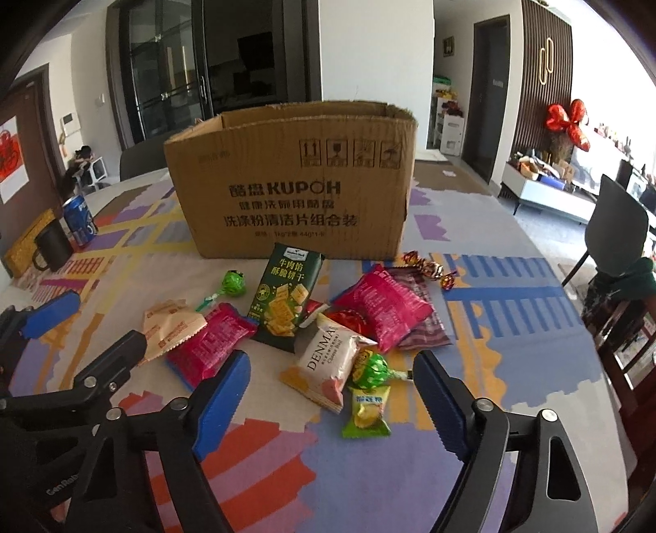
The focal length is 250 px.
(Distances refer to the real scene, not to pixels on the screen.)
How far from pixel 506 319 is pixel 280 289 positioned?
0.710 feet

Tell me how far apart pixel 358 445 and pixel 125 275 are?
35.0cm

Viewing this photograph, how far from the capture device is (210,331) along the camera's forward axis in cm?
18.8

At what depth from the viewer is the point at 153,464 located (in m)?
0.12

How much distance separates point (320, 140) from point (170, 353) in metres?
0.21

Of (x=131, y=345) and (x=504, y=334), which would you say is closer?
(x=131, y=345)

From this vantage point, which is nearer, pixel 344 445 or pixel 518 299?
pixel 344 445

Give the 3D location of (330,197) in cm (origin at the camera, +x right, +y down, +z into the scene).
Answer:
(-0.1, -7.4, 21.2)

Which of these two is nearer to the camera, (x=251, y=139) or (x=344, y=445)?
(x=344, y=445)

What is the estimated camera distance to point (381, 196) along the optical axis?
0.21 metres

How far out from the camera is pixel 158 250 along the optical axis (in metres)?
0.30

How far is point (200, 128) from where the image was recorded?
9.03 inches

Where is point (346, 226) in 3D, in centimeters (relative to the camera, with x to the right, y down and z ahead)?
(1.4, -5.3, 23.3)

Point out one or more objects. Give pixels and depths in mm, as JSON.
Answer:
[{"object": "small yellow-green candy", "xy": [367, 414], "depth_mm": 143}, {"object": "green lollipop", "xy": [371, 371], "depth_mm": 156}, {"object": "Denmark cheese roll packet", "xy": [324, 361], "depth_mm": 160}, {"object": "dark green cracker bag", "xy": [287, 299], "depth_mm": 196}, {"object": "pink bag", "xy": [386, 308], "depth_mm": 188}]

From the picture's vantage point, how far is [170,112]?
1185mm

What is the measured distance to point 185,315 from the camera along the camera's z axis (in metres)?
0.17

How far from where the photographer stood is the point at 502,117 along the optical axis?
179.3cm

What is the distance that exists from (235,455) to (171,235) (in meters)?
0.32
